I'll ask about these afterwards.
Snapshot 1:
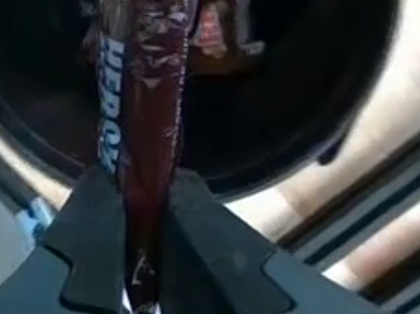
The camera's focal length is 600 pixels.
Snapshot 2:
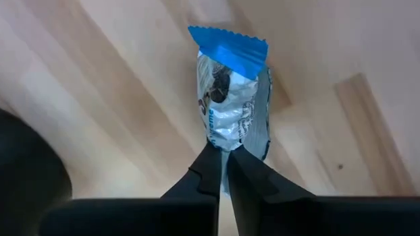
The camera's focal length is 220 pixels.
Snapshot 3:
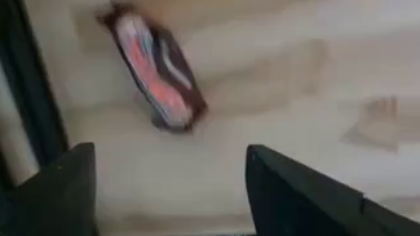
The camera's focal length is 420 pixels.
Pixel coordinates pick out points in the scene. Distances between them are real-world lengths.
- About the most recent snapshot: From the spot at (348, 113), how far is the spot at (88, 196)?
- My estimate is 22.0 centimeters.
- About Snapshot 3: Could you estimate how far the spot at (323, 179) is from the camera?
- 9.1 centimeters or so.
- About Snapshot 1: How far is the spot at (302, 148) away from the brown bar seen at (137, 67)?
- 12.9 centimeters or so.
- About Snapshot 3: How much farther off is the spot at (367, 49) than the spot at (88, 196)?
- About 17.0 centimeters further away.
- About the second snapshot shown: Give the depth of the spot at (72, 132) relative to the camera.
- 13.8 centimeters, roughly.
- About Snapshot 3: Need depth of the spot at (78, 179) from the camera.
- 8.0 centimeters from the camera.
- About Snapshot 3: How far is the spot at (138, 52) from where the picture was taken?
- Close to 23.4 centimeters.
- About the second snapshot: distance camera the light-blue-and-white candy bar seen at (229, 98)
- I'd say 8.0 centimeters.
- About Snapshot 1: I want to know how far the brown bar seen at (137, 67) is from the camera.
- The camera is 8.7 centimeters from the brown bar seen at (137, 67).
